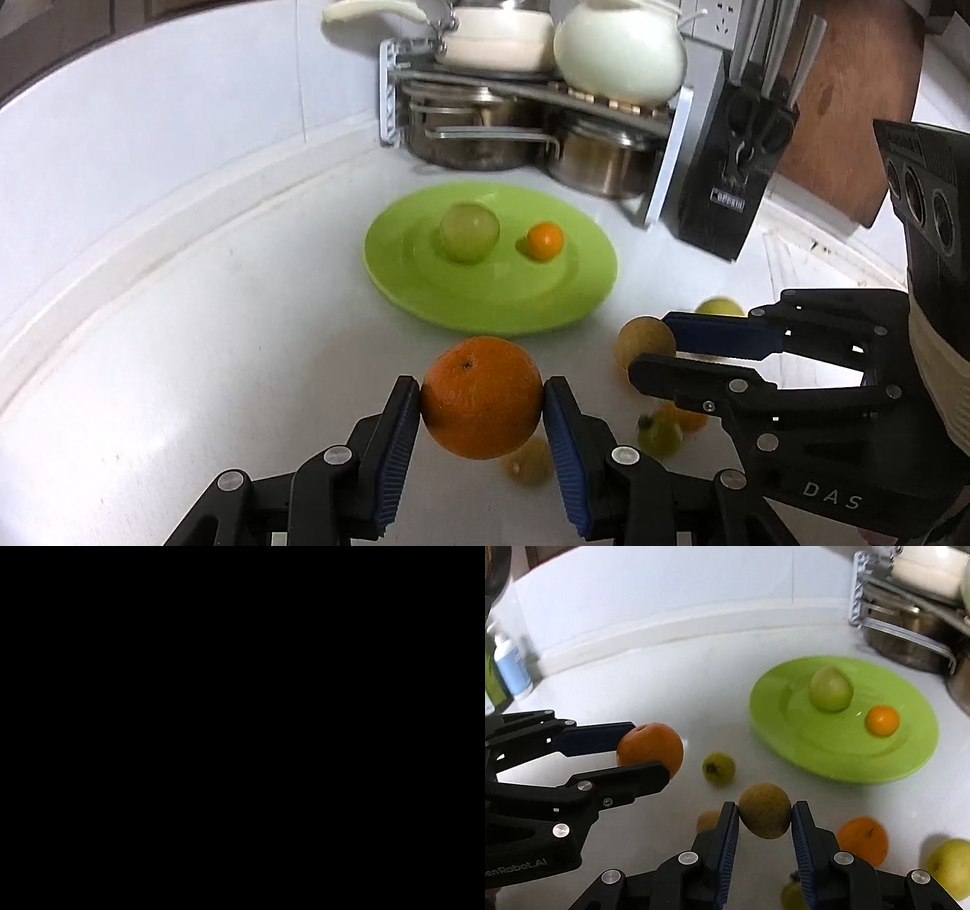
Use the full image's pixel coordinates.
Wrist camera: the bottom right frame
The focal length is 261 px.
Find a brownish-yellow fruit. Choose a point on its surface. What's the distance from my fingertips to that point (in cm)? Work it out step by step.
Where the fingertips would meet: at (767, 809), depth: about 12.9 cm
Brownish-yellow fruit: at (766, 809), depth: about 11.4 cm
Forward = object depth - fingertip depth = 11.4 - 12.9 = -1.5 cm
Right of the fingertips: about -0.1 cm
Down from the fingertips: about -0.4 cm
Total distance = sqrt(forward^2 + right^2 + down^2) = sqrt((-1.5)^2 + (-0.1)^2 + (-0.4)^2) = 1.6 cm
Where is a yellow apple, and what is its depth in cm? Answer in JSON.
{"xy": [957, 867], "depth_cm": 12.0}
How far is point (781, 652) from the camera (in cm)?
41.1
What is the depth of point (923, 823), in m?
0.190
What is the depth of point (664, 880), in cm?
6.5
